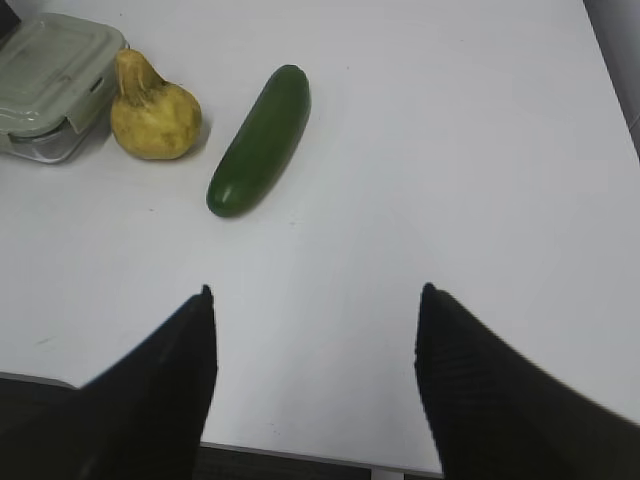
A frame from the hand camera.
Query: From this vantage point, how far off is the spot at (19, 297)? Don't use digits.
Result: thirty-five centimetres
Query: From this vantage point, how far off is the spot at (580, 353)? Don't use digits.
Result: thirty-four centimetres
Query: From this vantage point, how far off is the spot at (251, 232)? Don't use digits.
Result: thirty-nine centimetres
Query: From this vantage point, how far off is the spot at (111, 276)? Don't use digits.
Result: thirty-seven centimetres
